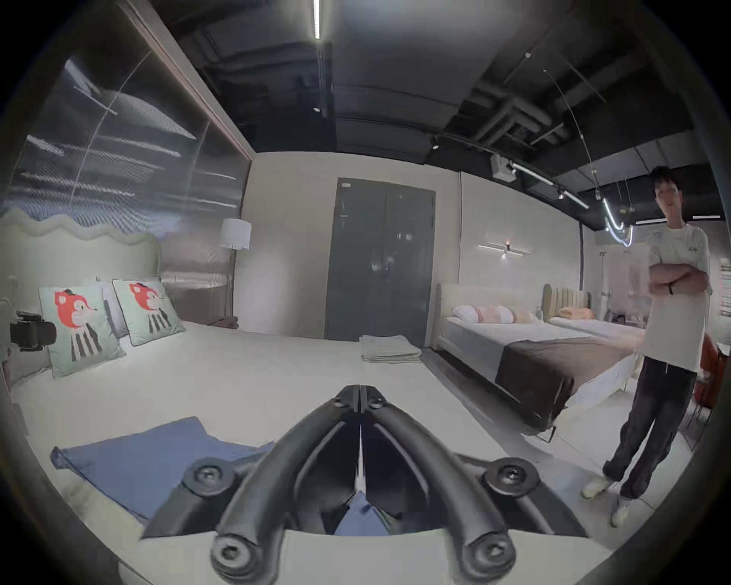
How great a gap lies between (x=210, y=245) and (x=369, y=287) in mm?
2106

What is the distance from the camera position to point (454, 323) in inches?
97.48

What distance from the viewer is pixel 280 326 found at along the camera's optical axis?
9.258 feet

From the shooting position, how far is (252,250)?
2720mm

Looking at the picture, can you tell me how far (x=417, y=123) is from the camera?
6.502ft

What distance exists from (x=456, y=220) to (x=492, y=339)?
2.008 meters

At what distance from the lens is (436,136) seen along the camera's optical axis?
2054mm

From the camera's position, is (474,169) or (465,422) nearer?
(465,422)

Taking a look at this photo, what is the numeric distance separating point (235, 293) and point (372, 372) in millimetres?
2641

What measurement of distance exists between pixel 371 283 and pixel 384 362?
6.448 feet

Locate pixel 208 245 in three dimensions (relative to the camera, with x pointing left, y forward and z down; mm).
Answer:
(1804, 2014, -556)

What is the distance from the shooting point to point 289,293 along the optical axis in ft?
9.224

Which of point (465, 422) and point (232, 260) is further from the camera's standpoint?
point (232, 260)

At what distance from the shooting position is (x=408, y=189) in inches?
113.57

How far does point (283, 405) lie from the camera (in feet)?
1.851

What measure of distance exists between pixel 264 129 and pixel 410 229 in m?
2.895

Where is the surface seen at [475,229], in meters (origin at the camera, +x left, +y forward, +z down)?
(-1.715, 2.996, -0.998)

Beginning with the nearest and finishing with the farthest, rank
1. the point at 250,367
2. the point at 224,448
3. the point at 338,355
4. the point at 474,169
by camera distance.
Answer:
the point at 224,448, the point at 250,367, the point at 338,355, the point at 474,169

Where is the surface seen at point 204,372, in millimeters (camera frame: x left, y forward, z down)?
(618, 646, 302)

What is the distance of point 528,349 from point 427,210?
233.0 cm

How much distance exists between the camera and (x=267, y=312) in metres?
2.789

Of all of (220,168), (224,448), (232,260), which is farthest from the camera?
(232,260)

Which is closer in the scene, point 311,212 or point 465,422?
point 465,422
